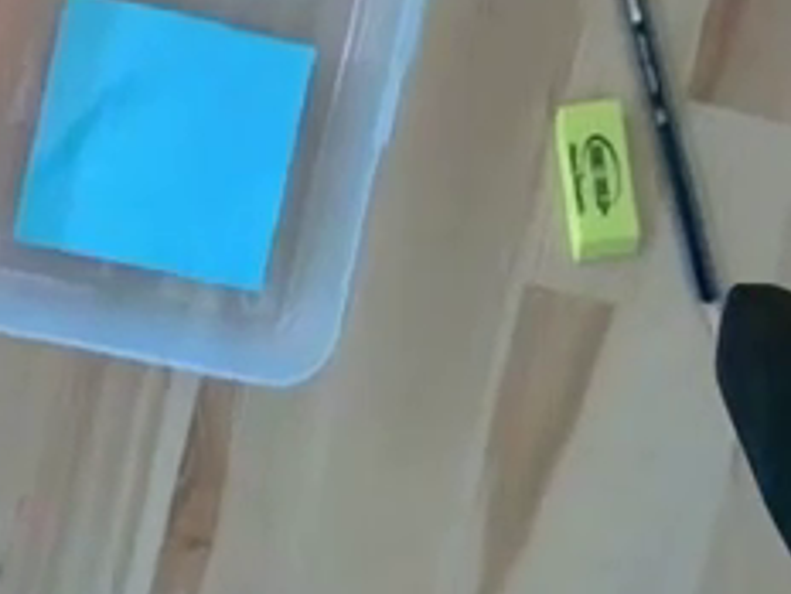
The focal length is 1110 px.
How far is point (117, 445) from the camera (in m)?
0.343
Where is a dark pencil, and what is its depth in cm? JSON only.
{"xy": [635, 32], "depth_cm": 35.3}
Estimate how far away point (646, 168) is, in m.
0.356
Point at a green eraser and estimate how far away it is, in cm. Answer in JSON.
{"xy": [594, 186], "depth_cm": 34.8}
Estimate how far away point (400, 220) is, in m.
0.348
